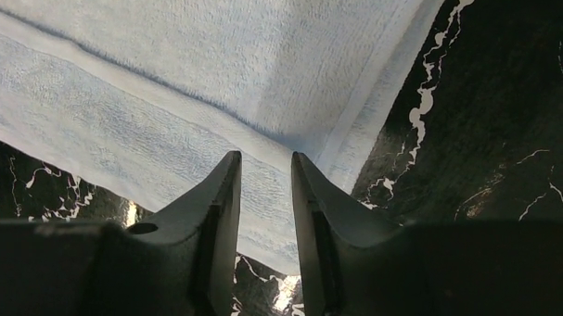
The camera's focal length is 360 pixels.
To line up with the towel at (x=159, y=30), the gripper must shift left.
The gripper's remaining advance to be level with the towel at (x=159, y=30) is 68 mm.
